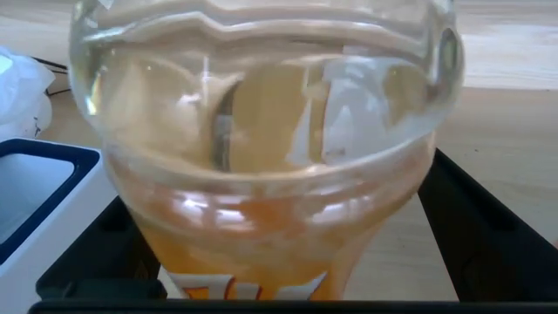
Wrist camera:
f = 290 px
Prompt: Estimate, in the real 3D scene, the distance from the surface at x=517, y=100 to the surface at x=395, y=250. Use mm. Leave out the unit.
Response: 333

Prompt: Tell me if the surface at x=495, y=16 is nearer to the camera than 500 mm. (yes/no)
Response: yes

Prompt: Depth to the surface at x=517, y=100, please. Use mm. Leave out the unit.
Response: 391

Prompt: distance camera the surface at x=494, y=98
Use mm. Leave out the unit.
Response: 396

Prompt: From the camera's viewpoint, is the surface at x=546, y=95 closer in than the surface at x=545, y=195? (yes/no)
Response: no

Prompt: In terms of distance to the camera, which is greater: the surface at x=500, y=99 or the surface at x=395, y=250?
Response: surface at x=500, y=99

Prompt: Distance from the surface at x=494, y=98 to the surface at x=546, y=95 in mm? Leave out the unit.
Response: 75

